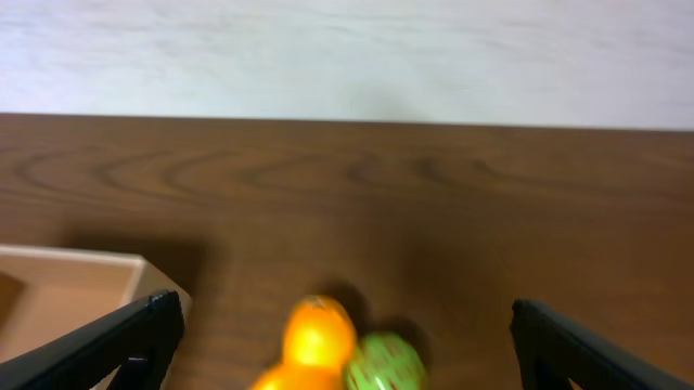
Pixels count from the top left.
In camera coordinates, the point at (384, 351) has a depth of 11.0 inches.
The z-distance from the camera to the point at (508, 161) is 18.5 inches.
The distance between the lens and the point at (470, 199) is 17.1 inches.
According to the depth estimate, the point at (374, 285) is 14.7 inches from the camera.
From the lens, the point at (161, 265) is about 15.2 inches away.
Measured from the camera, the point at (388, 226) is 16.3 inches away.
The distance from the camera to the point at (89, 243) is 15.9 inches.
